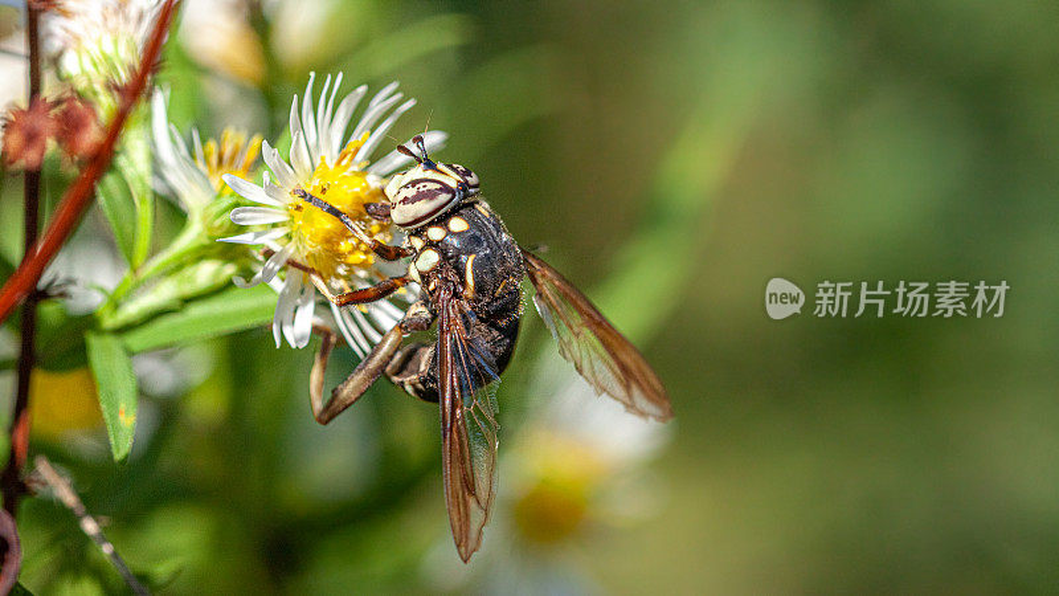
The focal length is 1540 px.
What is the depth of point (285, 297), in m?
0.07
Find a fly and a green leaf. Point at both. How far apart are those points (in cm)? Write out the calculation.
Fly: at (470, 327), depth ≈ 7.3 cm
Green leaf: at (204, 319), depth ≈ 6.5 cm
Difference in the image plane ≈ 1.1 cm
Depth difference = 7.3 − 6.5 = 0.8 cm
Total distance = √(difference in the image plane² + depth difference²) = √(1.1² + 0.8²) = 1.4 cm
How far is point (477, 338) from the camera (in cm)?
7.3
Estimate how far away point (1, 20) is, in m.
0.07
